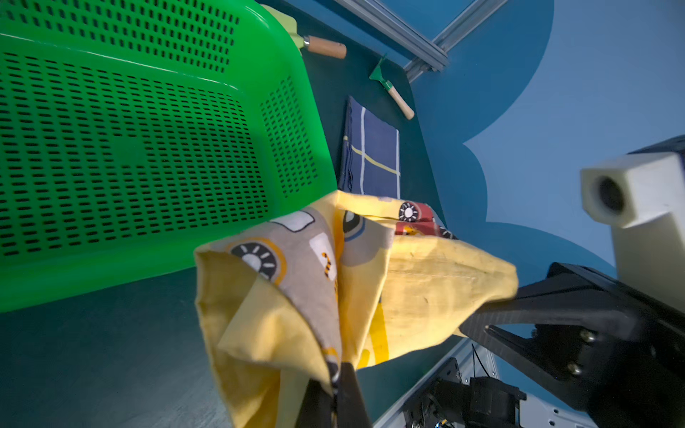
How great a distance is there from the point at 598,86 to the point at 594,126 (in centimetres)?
7.2

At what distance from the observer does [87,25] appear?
22.5cm

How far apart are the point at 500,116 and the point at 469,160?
11.2cm

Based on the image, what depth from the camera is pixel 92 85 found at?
0.778 ft

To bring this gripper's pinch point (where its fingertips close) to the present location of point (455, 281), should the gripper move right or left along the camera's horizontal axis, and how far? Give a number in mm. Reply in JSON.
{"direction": "right", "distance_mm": 64}

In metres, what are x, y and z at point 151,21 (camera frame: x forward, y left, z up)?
(0.243, 0.191, 0.188)

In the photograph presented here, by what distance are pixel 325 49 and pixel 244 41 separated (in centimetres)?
20.6

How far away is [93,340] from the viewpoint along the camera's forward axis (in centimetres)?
20.6

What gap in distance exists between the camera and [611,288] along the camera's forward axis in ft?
0.441

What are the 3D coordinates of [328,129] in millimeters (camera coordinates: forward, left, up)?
(431, 20, 151)

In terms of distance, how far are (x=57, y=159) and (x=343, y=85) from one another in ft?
1.392

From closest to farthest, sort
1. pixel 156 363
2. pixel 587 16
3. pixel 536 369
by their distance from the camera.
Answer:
pixel 536 369, pixel 156 363, pixel 587 16

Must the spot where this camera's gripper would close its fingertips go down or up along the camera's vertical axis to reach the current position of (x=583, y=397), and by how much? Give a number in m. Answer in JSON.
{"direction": "down", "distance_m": 0.044}

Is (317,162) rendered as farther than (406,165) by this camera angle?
No

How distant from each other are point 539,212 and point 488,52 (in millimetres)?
378

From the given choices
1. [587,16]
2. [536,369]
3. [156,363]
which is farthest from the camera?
[587,16]

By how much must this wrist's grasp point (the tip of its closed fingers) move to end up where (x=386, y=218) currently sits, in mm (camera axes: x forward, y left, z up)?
(60, -30, 51)

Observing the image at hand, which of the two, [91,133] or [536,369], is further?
[91,133]

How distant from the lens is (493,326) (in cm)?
14.8

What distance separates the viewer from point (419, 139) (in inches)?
24.94

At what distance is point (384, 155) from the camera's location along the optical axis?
51.7 centimetres

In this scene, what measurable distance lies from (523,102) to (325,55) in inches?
18.11

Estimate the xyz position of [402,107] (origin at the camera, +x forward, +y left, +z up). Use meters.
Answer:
(0.595, -0.156, 0.259)

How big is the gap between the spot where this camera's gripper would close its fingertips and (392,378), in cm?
38.7

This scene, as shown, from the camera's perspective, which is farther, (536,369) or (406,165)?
(406,165)

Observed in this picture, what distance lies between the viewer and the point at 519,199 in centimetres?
56.8

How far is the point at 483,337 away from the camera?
14.6 centimetres
